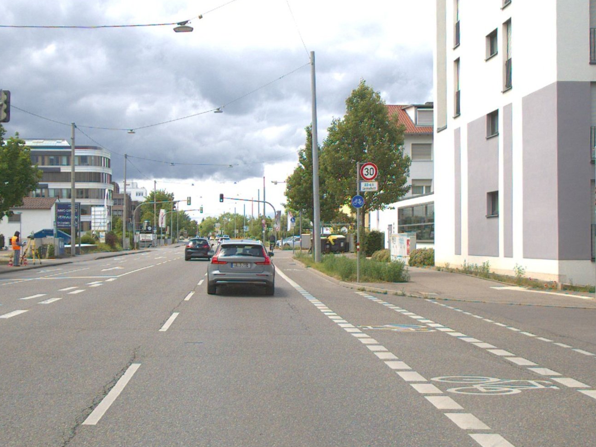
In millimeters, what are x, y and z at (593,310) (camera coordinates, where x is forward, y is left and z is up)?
(16490, -6445, -1823)

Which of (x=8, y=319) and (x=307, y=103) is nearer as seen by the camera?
(x=8, y=319)

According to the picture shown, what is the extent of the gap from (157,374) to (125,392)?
857 millimetres

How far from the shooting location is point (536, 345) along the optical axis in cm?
1088

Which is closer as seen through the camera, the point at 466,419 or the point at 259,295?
the point at 466,419

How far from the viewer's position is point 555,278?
76.1ft

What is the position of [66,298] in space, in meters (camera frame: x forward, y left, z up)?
(17.56, 5.59, -1.73)

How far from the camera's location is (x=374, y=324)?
1316 centimetres

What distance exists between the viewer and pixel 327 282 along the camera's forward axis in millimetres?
25857

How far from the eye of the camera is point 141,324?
12688 mm

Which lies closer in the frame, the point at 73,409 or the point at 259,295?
the point at 73,409

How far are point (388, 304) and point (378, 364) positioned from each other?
8388mm

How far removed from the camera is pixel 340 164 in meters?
29.3

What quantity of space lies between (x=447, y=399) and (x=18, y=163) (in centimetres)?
4063

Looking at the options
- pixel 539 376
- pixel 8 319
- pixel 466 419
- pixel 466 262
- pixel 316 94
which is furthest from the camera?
pixel 316 94

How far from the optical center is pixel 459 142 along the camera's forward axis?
1271 inches

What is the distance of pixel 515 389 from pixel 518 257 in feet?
62.8

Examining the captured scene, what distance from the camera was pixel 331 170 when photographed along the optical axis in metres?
28.7

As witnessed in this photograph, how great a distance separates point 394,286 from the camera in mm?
23026

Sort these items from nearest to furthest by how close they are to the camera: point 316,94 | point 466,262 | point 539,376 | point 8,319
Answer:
1. point 539,376
2. point 8,319
3. point 466,262
4. point 316,94

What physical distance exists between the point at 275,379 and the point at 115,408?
2.11 metres

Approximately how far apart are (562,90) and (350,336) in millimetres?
14752

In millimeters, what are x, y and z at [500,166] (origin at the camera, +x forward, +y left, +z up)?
(27504, -7400, 1997)
